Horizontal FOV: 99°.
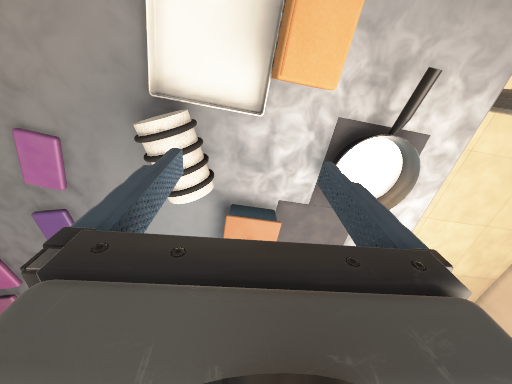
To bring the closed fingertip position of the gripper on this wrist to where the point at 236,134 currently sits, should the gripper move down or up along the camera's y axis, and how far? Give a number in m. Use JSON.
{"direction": "up", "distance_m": 0.103}

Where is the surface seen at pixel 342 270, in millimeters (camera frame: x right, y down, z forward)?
(28, 25, 71)

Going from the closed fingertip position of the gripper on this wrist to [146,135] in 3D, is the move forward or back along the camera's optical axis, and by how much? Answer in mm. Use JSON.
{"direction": "forward", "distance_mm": 163}

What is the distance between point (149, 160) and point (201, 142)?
99 mm

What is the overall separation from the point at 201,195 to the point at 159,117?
0.530 ft

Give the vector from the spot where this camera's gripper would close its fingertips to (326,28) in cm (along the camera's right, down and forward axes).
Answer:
(10.3, -20.9, 10.6)

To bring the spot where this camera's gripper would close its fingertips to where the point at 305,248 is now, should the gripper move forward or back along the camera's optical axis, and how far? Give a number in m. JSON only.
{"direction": "back", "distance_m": 0.128}

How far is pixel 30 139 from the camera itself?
0.454 metres

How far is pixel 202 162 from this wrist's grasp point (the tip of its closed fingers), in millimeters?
241

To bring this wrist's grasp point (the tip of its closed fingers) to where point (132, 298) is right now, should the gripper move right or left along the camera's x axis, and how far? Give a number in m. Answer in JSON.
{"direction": "left", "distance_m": 0.028}

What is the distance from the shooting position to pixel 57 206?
0.549 meters

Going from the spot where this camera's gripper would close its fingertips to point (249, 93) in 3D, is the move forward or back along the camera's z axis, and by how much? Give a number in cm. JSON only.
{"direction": "forward", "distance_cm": 23.5}

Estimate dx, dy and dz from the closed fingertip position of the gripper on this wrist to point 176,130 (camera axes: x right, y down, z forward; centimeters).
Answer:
(-13.2, -8.1, 16.5)

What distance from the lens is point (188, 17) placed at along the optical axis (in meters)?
0.382

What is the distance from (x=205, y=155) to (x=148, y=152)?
0.106 metres

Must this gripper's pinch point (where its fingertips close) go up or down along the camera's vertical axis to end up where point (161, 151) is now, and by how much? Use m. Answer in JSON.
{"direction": "up", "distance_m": 0.048}

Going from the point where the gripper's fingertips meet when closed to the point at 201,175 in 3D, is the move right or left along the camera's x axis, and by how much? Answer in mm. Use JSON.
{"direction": "left", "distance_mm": 105}

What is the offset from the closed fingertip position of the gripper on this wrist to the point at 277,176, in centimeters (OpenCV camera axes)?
(5.5, -1.4, 32.5)

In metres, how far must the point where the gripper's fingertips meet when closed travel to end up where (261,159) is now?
0.308

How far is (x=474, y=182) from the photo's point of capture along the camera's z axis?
4.770 ft
